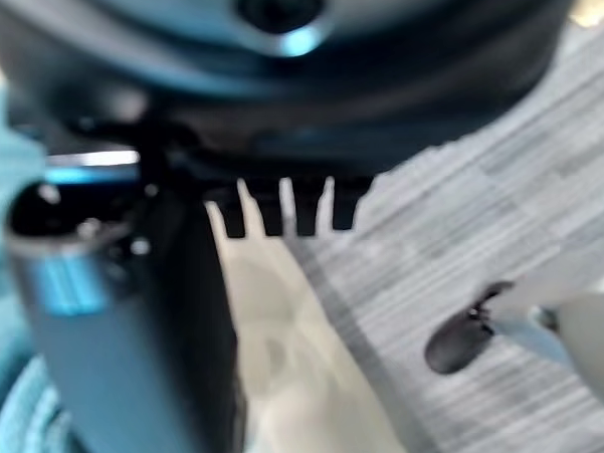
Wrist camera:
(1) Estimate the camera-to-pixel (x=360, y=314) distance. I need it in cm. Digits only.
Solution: 60.6
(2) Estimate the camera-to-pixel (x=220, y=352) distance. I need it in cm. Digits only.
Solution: 8.7
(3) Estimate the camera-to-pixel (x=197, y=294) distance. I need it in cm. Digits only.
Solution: 7.6
